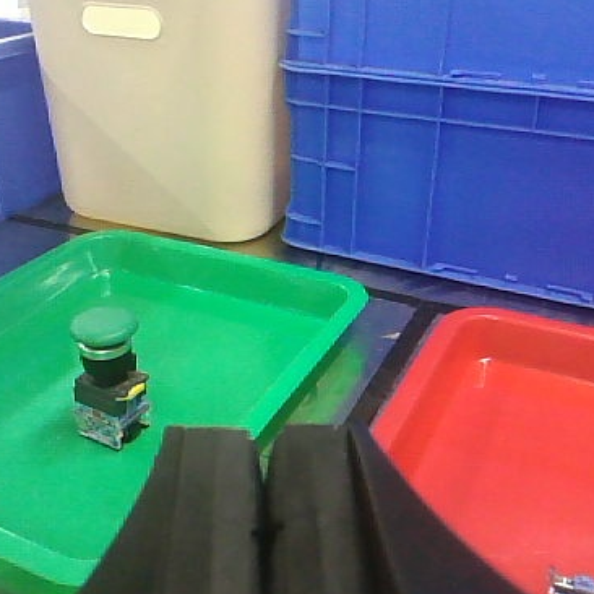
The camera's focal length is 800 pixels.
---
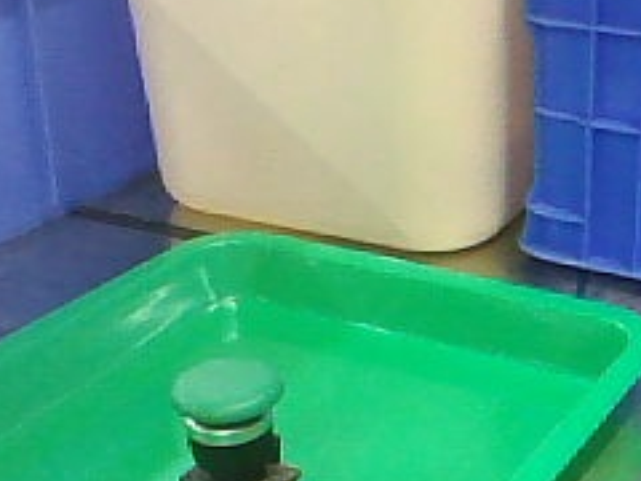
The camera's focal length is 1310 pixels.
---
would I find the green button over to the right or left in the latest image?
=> left
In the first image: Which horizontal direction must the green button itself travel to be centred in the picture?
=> right
